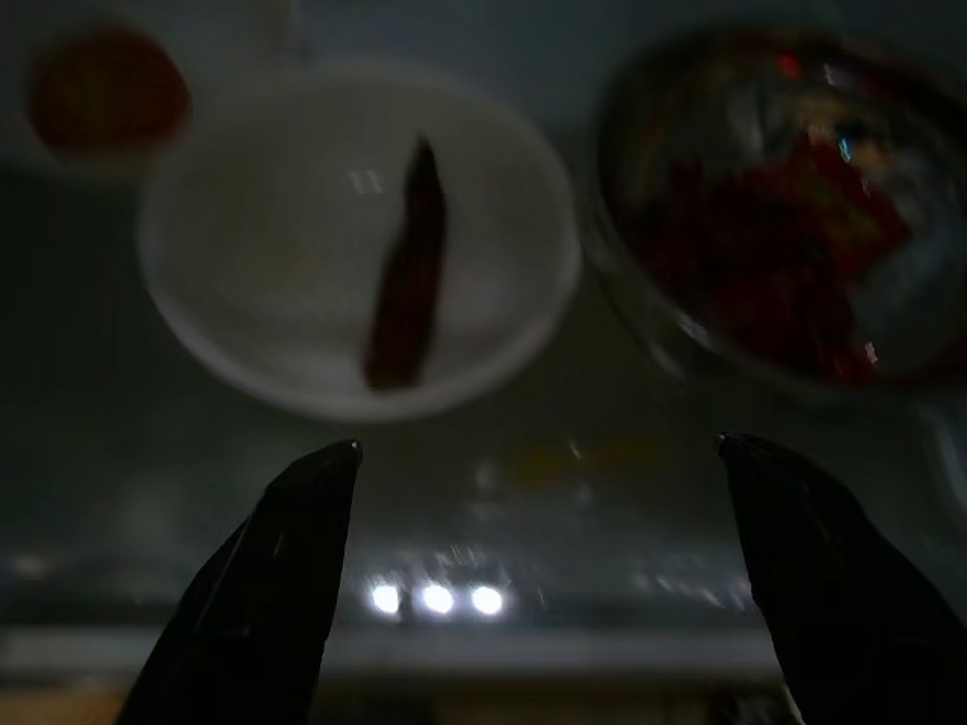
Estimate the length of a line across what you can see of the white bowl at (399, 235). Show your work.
Actual size ≈ 15.4 cm
Edges: (147, 281), (572, 205)
Size in the image = sqrt((572 - 147)^2 + (281 - 205)^2) = 432 px
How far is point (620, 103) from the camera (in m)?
0.231
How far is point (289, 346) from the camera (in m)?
0.237
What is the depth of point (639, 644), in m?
0.205
